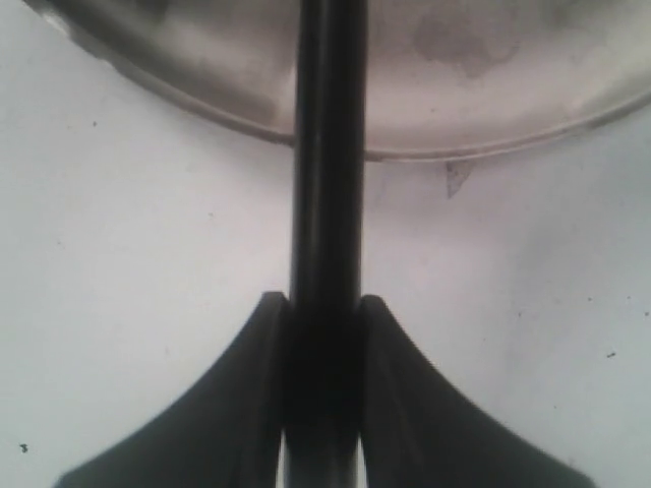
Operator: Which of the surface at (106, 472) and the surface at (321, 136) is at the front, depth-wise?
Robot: The surface at (106, 472).
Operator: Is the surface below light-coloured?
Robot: Yes, it's whitish.
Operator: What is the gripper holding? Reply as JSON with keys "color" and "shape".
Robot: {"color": "black", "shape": "long, straight rod or handle"}
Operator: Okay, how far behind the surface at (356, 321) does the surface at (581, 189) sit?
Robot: 2.0 inches.
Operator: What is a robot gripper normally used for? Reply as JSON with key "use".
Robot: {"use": "grasping and moving objects"}
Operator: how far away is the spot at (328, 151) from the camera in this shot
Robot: 4.2 inches.
